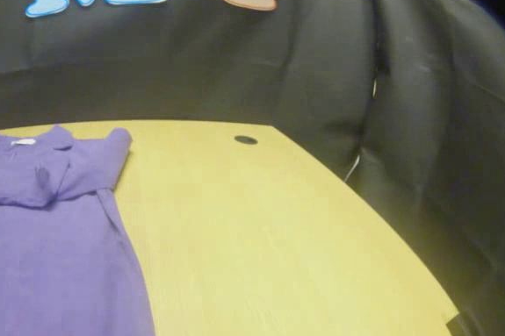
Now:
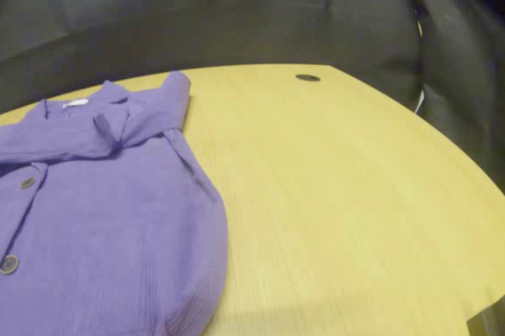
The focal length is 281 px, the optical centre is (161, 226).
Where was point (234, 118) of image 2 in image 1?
[163, 179]
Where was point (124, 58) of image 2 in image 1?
[78, 100]
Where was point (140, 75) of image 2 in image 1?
[90, 120]
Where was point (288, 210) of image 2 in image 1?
[193, 274]
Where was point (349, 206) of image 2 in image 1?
[251, 273]
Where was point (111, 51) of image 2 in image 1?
[67, 91]
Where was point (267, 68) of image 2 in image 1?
[209, 126]
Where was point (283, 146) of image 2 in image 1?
[202, 211]
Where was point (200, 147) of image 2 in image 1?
[131, 204]
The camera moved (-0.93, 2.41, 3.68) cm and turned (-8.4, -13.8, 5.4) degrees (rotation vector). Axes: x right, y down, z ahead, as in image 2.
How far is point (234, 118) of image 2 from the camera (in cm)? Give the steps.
Same point in image 1: (163, 179)
Lens distortion: too large to triangulate
Estimated depth ≈ 34.8 cm
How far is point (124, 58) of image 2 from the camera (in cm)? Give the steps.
Same point in image 1: (78, 100)
Lens distortion: too large to triangulate
Estimated depth ≈ 55.0 cm
